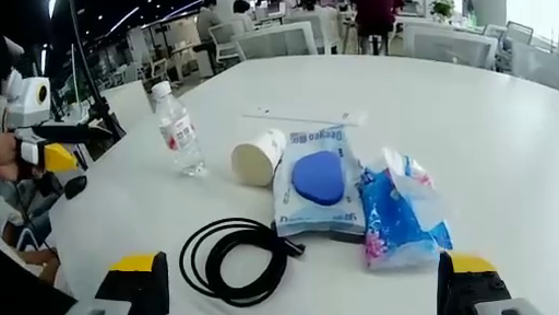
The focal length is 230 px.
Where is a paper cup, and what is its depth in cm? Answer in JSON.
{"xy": [254, 159], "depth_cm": 33.8}
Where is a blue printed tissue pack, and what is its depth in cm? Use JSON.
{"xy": [407, 235], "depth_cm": 19.8}
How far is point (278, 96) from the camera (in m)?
0.662
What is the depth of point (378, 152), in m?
0.387
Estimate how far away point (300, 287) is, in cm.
22.1
